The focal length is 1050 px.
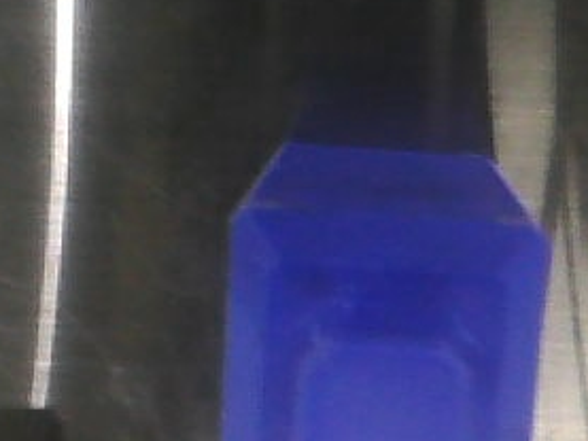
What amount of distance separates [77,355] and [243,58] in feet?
0.23

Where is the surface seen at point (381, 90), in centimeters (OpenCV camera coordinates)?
(1.7, -2.5, 20.2)

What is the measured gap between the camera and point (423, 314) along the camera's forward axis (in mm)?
145

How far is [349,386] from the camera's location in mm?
145

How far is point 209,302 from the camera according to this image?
0.696 ft

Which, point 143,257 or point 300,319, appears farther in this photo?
point 143,257

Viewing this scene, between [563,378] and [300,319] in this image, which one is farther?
[563,378]

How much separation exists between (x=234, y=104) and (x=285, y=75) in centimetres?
1.2

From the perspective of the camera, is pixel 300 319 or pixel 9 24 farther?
pixel 9 24

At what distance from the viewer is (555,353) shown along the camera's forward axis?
207mm

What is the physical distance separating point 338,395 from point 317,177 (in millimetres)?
50

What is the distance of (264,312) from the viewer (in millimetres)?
148

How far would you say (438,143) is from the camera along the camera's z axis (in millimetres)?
203

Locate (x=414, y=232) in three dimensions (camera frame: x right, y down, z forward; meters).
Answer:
(0.017, 0.002, 0.147)

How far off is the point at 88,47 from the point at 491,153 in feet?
0.27

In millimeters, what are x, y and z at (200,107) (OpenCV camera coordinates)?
(-18, -22, 207)

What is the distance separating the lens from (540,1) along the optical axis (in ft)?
0.64

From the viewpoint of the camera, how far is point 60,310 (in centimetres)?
21.6

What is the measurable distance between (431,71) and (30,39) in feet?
0.26

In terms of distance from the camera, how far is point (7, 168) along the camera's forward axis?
212 mm

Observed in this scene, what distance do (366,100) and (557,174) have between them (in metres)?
0.04
